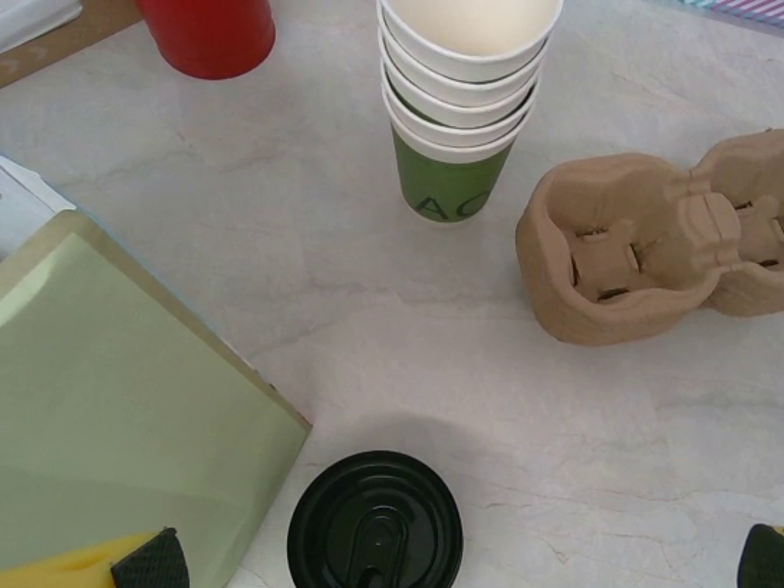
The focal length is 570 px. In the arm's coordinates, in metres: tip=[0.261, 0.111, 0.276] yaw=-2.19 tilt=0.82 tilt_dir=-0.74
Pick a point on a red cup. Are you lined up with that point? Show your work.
Red cup: pixel (208, 29)
Going straight down, the gripper lands at: (409, 554)
Error right in the image ≈ -0.147 m
Error up in the image ≈ 0.348 m
Image right, in the arm's axes = (cos(yaw), sin(yaw)) = (cos(-2.19), sin(-2.19)) = (-0.580, -0.814)
Image up, in the arm's axes = (-sin(yaw), cos(yaw)) = (0.814, -0.580)
Move = error right × image right + error up × image up = -0.147 × (-0.580, -0.814) + 0.348 × (0.814, -0.580) = (0.369, -0.082) m
Target = tip + move = (0.261, 0.111) + (0.369, -0.082) = (0.630, 0.029) m
Distance to move = √(0.369² + (-0.082)²) = 0.378 m
Lined up (within 0.02 m)? 0.378 ≥ 0.02, so no
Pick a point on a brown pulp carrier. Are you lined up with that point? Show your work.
Brown pulp carrier: pixel (689, 235)
Going straight down, the gripper lands at: (409, 554)
Error right in the image ≈ 0.159 m
Error up in the image ≈ 0.173 m
Image right, in the arm's axes = (cos(yaw), sin(yaw)) = (cos(-2.19), sin(-2.19)) = (-0.580, -0.814)
Image up, in the arm's axes = (-sin(yaw), cos(yaw)) = (0.814, -0.580)
Move = error right × image right + error up × image up = 0.159 × (-0.580, -0.814) + 0.173 × (0.814, -0.580) = (0.049, -0.230) m
Target = tip + move = (0.261, 0.111) + (0.049, -0.230) = (0.310, -0.119) m
Distance to move = √(0.049² + (-0.230)²) = 0.235 m
Lined up (within 0.02 m)? 0.235 ≥ 0.02, so no
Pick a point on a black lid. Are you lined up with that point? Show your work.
Black lid: pixel (374, 541)
Going straight down, the gripper lands at: (409, 554)
Error right in the image ≈ -0.019 m
Error up in the image ≈ 0.007 m
Image right, in the arm's axes = (cos(yaw), sin(yaw)) = (cos(-2.19), sin(-2.19)) = (-0.580, -0.814)
Image up, in the arm's axes = (-sin(yaw), cos(yaw)) = (0.814, -0.580)
Move = error right × image right + error up × image up = -0.019 × (-0.580, -0.814) + 0.007 × (0.814, -0.580) = (0.017, 0.011) m
Target = tip + move = (0.261, 0.111) + (0.017, 0.011) = (0.278, 0.122) m
Distance to move = √(0.017² + 0.011²) = 0.02025 m
Lined up (within 0.02 m)? 0.02025 ≥ 0.02, so no
